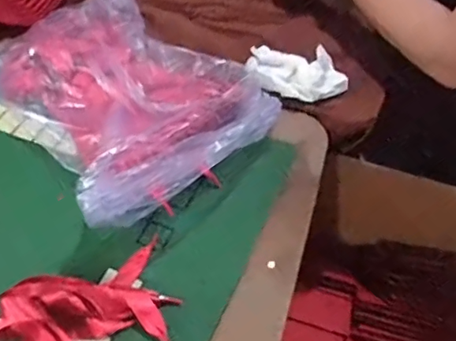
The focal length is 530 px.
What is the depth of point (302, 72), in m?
0.680
